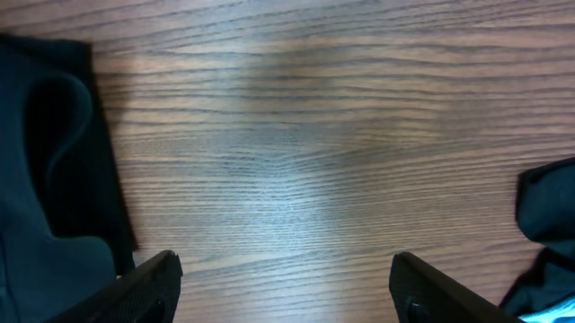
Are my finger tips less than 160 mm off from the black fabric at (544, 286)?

no

